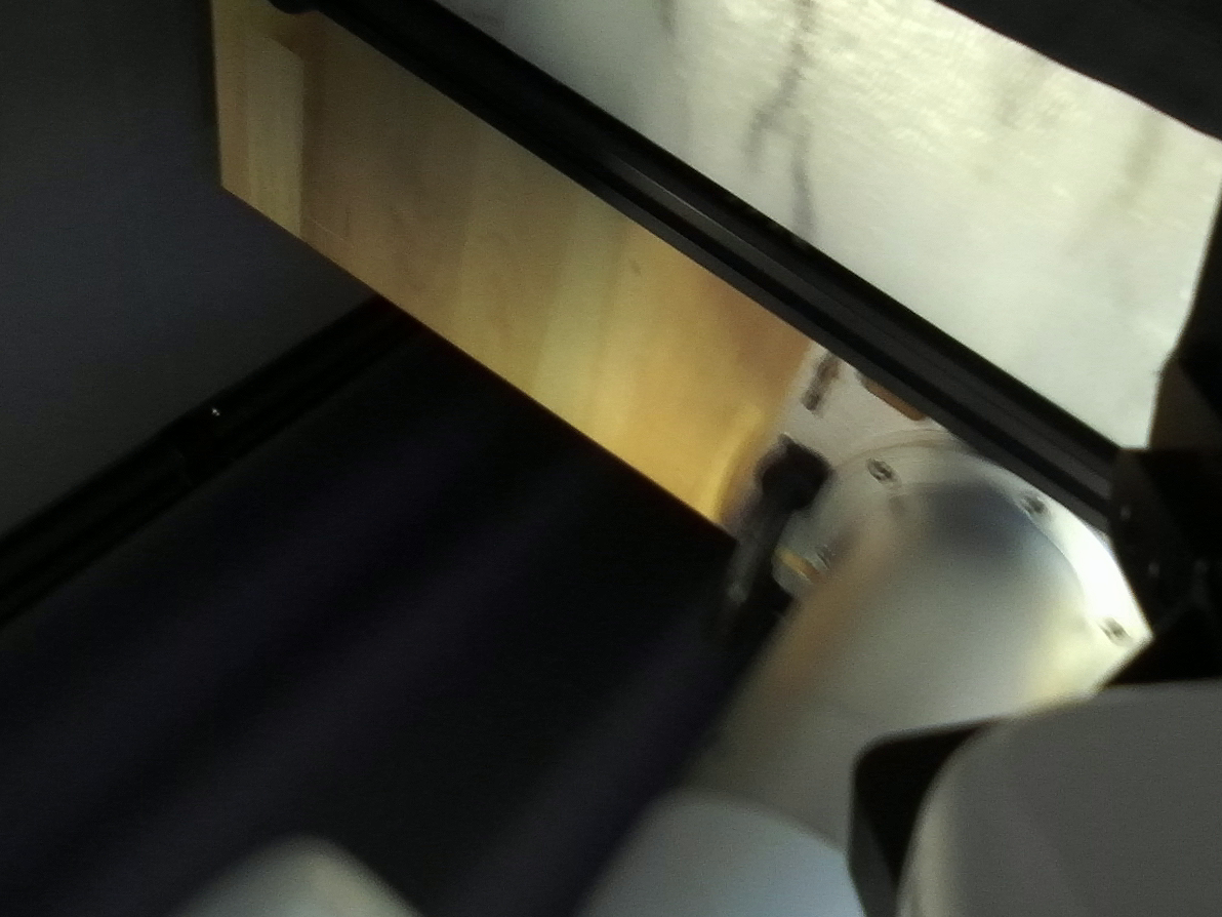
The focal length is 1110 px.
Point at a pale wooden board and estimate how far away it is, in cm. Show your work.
Location: (376, 170)
Opposite edges: (216, 66), (767, 434)
Size in pixels = √((767 - 216)² + (434 - 66)²) = 663 px
True size ≈ 28.8 cm
Distance from the camera = focal length × true size / size in pixels = 1110 × 28.8 / 663 = 48.2 cm
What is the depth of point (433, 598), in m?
0.68
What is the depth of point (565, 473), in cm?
77.0
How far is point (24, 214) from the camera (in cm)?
48.5
